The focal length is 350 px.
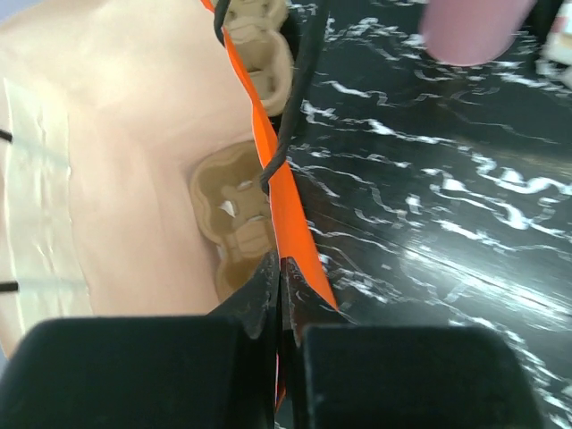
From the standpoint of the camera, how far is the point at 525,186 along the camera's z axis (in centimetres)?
38.4

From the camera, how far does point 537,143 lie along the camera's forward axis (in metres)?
0.388

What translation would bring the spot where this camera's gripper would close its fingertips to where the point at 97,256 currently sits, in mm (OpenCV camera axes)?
(-133, 8, 98)

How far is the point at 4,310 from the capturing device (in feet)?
0.537

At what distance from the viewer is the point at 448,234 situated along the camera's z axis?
395 millimetres

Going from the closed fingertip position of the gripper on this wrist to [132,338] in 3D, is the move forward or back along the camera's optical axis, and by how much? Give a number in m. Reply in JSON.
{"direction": "back", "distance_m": 0.116}

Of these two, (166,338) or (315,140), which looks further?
(315,140)

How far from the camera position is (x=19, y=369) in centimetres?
3.1

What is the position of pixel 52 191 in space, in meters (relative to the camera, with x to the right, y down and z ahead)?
(-0.150, -0.017, 0.220)

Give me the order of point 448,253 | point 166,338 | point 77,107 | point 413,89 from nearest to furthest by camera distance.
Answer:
point 166,338, point 77,107, point 448,253, point 413,89

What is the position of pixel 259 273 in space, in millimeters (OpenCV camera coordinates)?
(-9, 18, 115)

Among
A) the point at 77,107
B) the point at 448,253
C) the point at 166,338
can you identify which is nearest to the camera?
the point at 166,338

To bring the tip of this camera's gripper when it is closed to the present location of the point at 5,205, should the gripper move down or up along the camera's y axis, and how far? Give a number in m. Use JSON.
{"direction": "up", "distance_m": 0.026}

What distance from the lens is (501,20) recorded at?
34.6cm

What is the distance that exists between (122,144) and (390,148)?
0.296 meters

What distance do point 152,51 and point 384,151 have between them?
0.285 meters

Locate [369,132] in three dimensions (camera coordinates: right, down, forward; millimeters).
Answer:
(102, -106, 433)

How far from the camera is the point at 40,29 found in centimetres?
18.3

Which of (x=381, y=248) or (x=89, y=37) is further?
(x=381, y=248)

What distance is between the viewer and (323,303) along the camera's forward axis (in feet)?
0.298

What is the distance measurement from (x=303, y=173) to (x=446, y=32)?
0.738 feet

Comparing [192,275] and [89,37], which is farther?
[192,275]

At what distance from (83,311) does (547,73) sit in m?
0.514

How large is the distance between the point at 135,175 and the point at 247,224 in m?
0.118

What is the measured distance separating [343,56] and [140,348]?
487mm

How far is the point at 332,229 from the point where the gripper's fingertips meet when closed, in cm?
28.2

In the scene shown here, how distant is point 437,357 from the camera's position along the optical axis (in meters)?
0.032
